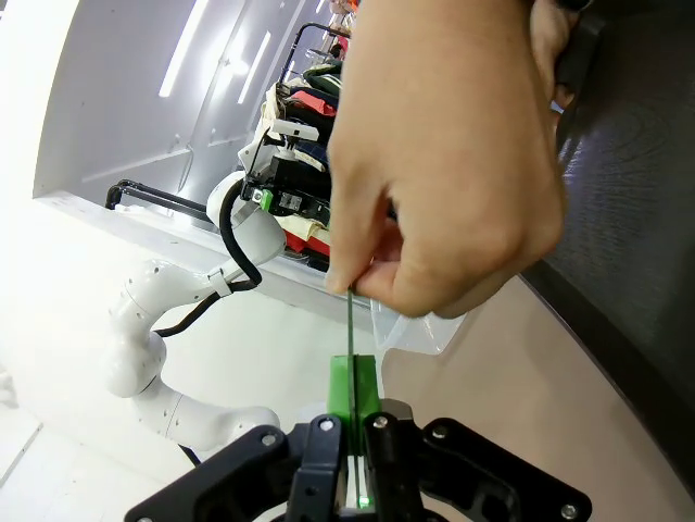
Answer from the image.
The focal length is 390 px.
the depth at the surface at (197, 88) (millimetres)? Close to 3371 millimetres.
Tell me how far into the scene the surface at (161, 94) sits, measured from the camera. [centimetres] About 269.9 centimetres.
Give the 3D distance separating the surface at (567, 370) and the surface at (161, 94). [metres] ~3.291 metres
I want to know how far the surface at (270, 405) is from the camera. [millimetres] Estimated at 2015 millimetres.
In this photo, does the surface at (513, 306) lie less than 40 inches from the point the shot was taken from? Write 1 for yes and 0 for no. 1
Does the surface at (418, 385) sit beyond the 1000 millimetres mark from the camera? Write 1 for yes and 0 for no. 0
